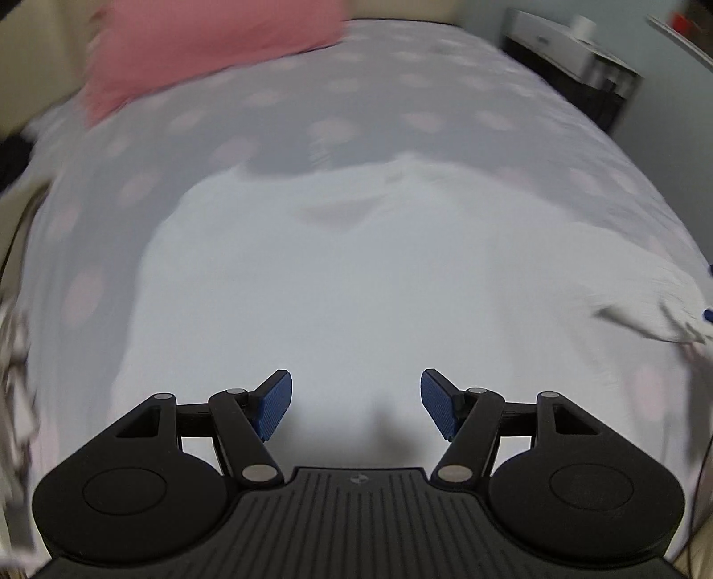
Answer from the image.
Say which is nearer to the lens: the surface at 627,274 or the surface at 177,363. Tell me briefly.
Should be the surface at 177,363.
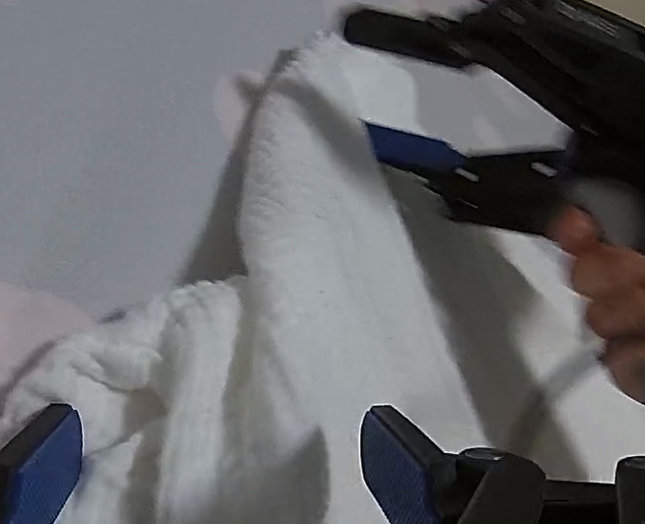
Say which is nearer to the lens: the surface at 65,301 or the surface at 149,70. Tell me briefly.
Should be the surface at 65,301.
